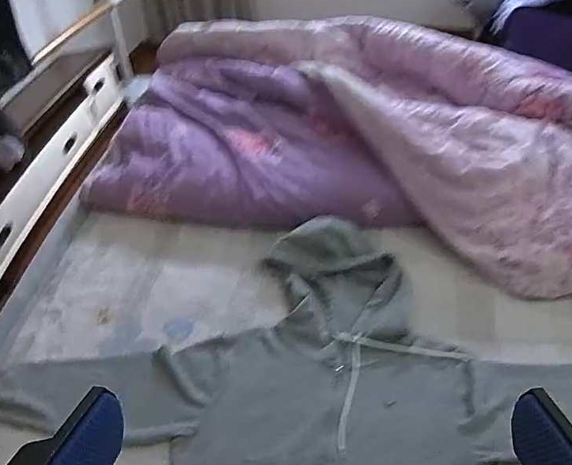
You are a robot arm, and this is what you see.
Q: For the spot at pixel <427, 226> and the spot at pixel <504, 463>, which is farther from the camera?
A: The spot at pixel <427, 226>
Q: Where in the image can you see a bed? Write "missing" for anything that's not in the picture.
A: <125, 280>
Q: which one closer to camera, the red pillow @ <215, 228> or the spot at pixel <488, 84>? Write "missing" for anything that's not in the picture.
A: missing
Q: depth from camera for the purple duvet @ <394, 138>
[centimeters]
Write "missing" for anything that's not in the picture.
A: 98.9 centimetres
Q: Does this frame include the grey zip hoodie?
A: Yes
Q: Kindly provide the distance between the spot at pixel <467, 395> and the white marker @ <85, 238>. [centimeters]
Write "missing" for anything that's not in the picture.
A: missing
